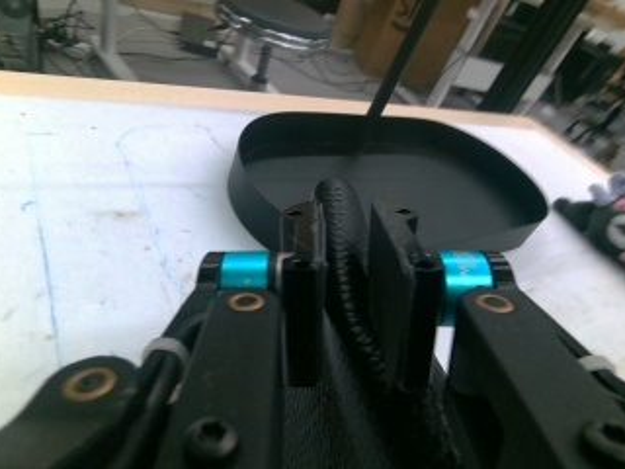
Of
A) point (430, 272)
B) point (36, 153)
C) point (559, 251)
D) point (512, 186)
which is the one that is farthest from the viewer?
point (512, 186)

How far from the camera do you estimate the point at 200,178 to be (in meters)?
0.288

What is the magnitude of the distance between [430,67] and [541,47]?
4.573ft

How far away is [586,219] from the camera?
0.419 meters

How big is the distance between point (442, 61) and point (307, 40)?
179.3cm

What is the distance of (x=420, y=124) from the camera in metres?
0.421

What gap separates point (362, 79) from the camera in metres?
2.503

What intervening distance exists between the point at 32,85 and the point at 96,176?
0.124 metres

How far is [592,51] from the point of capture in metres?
2.992

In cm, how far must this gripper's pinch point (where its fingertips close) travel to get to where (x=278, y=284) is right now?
3.0

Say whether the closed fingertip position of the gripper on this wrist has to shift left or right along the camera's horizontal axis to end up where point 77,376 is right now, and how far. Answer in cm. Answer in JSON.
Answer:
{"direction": "left", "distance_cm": 4.2}

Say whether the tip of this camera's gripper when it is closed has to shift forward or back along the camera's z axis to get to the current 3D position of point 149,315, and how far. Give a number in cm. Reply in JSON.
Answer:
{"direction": "forward", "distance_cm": 8.8}

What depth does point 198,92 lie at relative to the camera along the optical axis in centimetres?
37.5

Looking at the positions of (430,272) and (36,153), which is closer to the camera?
(430,272)

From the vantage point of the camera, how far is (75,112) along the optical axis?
11.64 inches

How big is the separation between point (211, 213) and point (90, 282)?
85 mm

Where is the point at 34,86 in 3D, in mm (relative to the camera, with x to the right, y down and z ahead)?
(-208, -110, 313)

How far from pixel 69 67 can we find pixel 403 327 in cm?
179.3

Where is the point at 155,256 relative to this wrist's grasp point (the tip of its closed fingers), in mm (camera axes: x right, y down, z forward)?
(-94, 5, 114)

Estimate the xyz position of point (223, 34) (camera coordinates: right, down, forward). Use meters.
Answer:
(-0.449, -1.011, 2.129)

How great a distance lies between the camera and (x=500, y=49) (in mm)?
2310

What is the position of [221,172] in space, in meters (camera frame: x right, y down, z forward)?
(-0.065, -0.044, 0.302)

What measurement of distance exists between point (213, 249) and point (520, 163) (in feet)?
1.388

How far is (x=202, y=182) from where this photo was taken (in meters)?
0.286

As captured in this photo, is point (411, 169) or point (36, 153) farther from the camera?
point (411, 169)

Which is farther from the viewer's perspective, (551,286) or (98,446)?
(551,286)

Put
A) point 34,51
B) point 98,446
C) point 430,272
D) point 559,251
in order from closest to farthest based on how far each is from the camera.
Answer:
point 98,446, point 430,272, point 559,251, point 34,51
